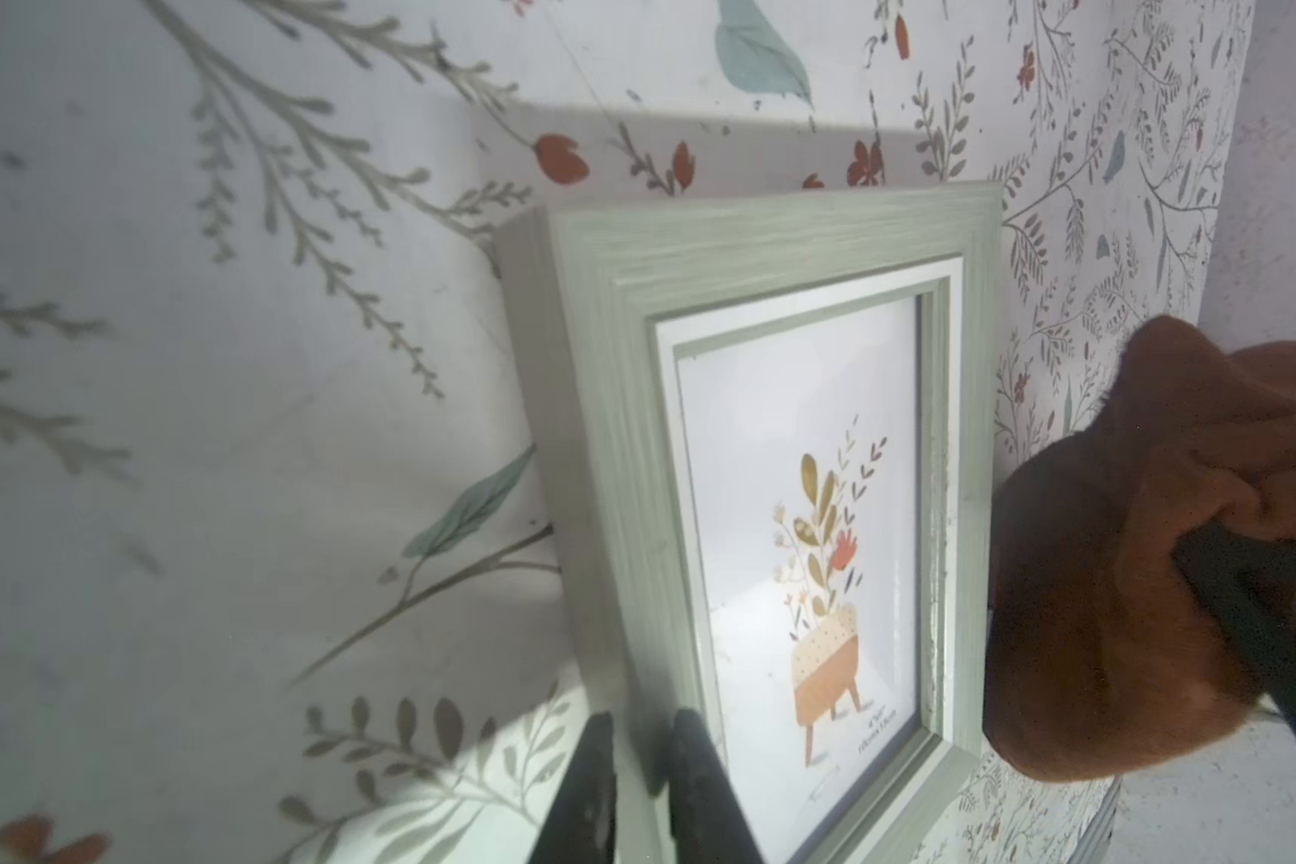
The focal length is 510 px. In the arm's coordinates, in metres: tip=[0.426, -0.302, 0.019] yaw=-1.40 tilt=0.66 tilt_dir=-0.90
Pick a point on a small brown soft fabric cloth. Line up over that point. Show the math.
Small brown soft fabric cloth: at (1121, 683)
Spot straight below the gripper: (620, 699)
Gap right in the picture ~ 0.166 m
Gap up in the picture ~ -0.036 m, after correcting for the viewing angle (in raw pixels, the point is above the landing spot)
Picture right, in the arm's axes = (cos(yaw), sin(yaw)) = (cos(-1.40), sin(-1.40)) = (0.170, -0.985)
Picture up, in the arm's axes = (-sin(yaw), cos(yaw)) = (0.985, 0.170)
Move = gap right * picture right + gap up * picture up = 0.166 * (0.170, -0.985) + (-0.036) * (0.985, 0.170) = (-0.007, -0.170) m
Goal = tip + move = (0.426, -0.302) + (-0.007, -0.170) = (0.419, -0.472) m
Distance to move = sqrt((-0.007)**2 + (-0.170)**2) = 0.170 m
Already lined up (within 0.02 m)? 0.170 >= 0.02, so no
